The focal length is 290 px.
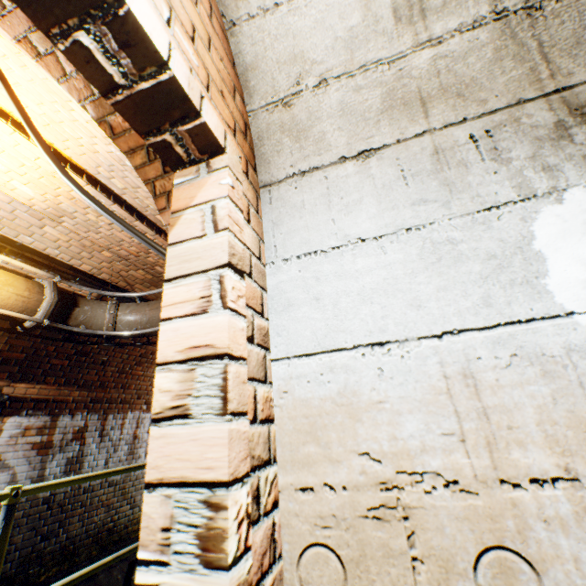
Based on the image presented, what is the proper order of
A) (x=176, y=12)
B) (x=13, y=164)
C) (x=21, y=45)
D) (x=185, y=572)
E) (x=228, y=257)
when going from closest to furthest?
(x=185, y=572) < (x=228, y=257) < (x=176, y=12) < (x=21, y=45) < (x=13, y=164)

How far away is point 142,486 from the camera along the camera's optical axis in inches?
230

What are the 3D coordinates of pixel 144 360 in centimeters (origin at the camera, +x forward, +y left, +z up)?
(605, 307, -139)

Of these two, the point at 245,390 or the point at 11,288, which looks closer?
the point at 245,390

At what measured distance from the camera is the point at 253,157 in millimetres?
1141

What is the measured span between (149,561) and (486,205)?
1.13 meters

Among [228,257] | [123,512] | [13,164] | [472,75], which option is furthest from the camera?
[123,512]

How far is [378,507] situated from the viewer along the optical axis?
678 millimetres

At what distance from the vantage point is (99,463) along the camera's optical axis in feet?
16.8

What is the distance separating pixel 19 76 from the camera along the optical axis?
198 cm

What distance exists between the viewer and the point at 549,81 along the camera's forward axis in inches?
35.3

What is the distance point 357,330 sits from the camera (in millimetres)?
839

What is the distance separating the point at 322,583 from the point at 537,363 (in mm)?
702

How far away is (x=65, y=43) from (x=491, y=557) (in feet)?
4.30

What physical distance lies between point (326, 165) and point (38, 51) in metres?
1.47

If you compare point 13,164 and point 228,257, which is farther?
point 13,164

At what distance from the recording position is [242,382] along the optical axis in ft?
2.06

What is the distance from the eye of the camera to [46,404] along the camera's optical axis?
4.47 m

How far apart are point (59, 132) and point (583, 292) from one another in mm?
3449

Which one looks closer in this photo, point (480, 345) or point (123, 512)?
point (480, 345)

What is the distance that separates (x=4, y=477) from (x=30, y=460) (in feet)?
1.05

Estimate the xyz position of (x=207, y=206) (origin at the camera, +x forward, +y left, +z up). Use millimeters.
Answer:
(771, 225, 228)

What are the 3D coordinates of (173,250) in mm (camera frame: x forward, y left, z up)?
(753, 307, 109)
